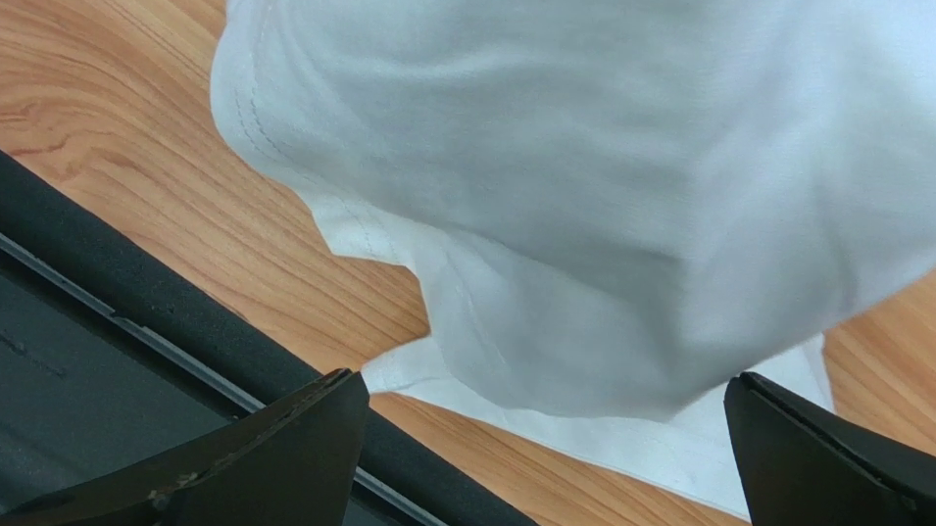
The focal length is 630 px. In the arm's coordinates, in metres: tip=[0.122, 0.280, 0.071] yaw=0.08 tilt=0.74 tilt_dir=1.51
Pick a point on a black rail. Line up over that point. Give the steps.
Black rail: at (102, 364)
Spot straight below the gripper: (523, 344)
Offset right in the picture: about -0.130 m
Offset up in the picture: about -0.002 m
Picture right, in the arm's axes = (cos(yaw), sin(yaw)) = (cos(0.08), sin(0.08)) = (0.997, 0.080)
Picture up, in the arm's axes = (-sin(yaw), cos(yaw)) = (-0.080, 0.997)
Move = offset right * picture right + offset up * picture up = -0.130 * (0.997, 0.080) + (-0.002) * (-0.080, 0.997) = (-0.129, -0.012) m
Goal = tip + move = (0.122, 0.280) + (-0.129, -0.012) = (-0.007, 0.268) m
Length of the move = sqrt((-0.129)^2 + (-0.012)^2) = 0.130 m
Lined up already (within 0.02 m)? 0.130 >= 0.02, so no
